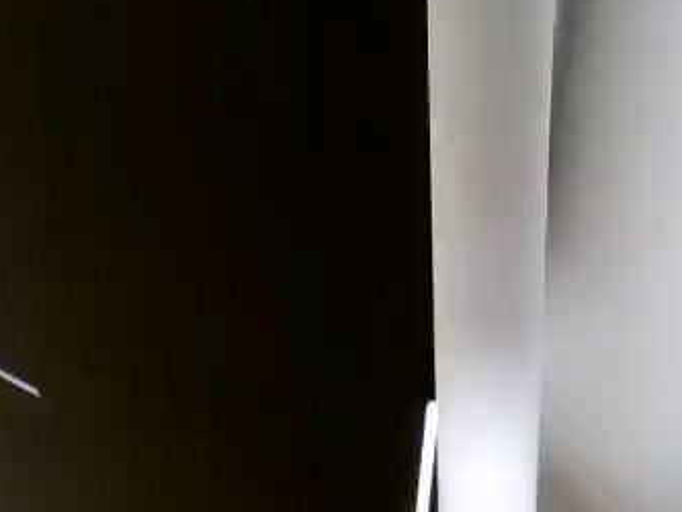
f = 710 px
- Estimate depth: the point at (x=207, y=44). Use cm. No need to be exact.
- 12 centimeters.
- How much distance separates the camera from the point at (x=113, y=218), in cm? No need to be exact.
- 14 centimeters.
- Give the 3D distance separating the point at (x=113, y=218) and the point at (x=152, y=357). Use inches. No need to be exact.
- 1 inch.
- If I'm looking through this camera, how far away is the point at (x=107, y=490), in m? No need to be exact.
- 0.17 meters.
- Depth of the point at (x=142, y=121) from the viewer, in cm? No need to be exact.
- 13 centimeters.
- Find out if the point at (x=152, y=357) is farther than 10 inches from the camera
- Nope.
